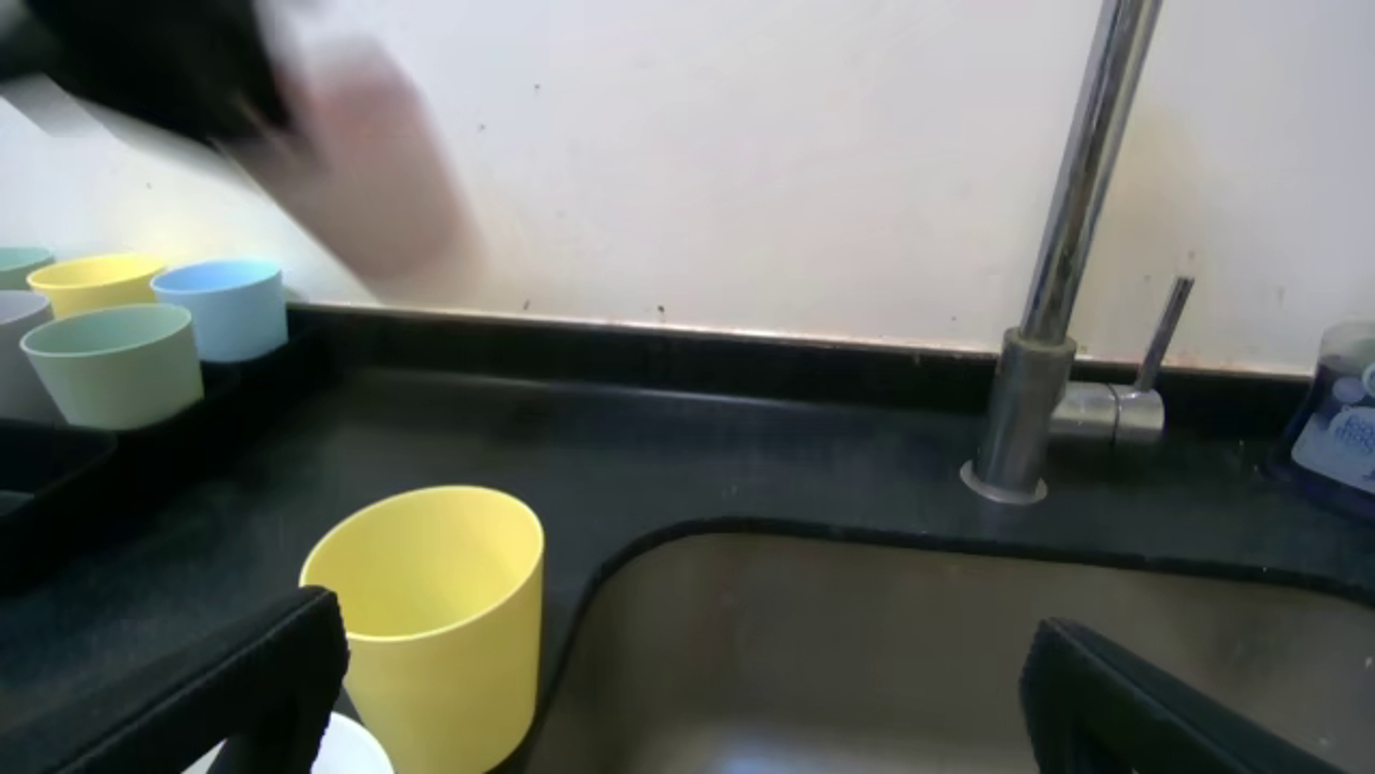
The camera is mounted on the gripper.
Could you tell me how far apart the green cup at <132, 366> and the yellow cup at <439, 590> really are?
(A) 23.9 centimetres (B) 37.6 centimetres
A
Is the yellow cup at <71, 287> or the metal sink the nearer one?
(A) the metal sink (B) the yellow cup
A
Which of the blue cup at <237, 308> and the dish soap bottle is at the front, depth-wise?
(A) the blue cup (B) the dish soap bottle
B
